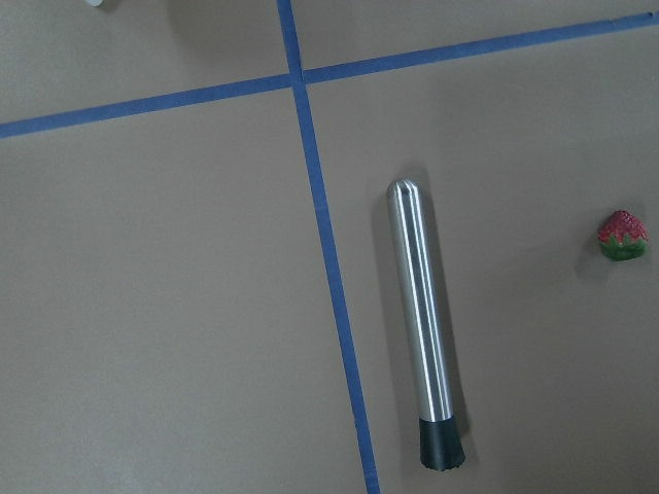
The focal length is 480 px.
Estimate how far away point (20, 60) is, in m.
0.332
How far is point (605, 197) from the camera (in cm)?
35.7
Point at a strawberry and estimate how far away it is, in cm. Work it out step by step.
Location: (623, 234)
Opposite edges: (606, 256), (640, 221)
Size in pixels = √((640 - 606)² + (256 - 221)²) = 49 px
True size ≈ 3.3 cm
Depth = focal length × true size / size in pixels = 480 × 3.3 / 49 = 32.3 cm
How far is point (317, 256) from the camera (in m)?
0.351
